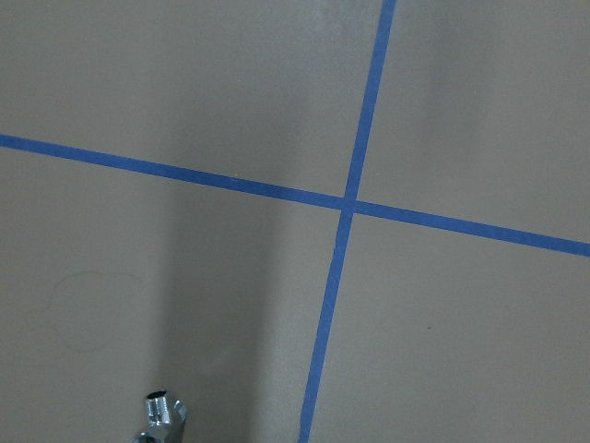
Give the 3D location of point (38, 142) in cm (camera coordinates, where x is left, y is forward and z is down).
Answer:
(21.2, 35.0, -6.4)

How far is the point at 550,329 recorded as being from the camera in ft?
1.104

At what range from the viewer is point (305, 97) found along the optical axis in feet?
1.104

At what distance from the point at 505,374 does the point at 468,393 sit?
33 millimetres

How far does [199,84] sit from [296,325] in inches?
8.25

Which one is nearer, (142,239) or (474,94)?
(474,94)

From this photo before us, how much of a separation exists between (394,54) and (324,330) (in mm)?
226

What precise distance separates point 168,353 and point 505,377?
276 millimetres

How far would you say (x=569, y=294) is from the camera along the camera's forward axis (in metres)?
0.334

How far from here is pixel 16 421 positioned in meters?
0.366

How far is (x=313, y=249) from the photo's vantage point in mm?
343

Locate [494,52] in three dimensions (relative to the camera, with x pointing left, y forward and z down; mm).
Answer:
(-154, 327, -129)

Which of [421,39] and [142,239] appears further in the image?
[142,239]

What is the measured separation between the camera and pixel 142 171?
346 mm

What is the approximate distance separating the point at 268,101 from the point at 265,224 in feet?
0.324

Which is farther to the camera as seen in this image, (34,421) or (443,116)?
(34,421)

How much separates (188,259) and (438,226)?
0.203 m

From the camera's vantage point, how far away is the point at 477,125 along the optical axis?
1.085 ft

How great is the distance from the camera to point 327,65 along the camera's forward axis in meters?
0.334

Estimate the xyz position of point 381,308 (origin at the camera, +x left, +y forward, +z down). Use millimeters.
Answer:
(-69, 343, 71)

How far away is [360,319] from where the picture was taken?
34.4 cm
